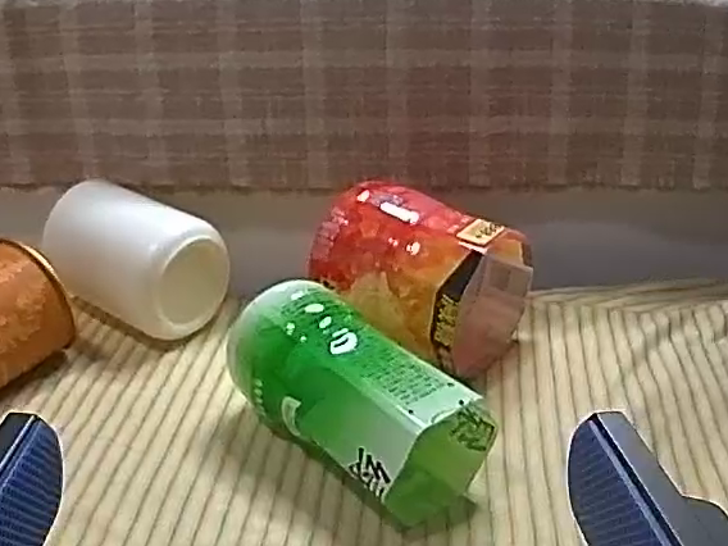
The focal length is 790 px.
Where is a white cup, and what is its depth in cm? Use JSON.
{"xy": [141, 258], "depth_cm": 41.1}
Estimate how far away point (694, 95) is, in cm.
43.8
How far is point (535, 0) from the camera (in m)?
0.426
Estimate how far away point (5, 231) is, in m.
0.506
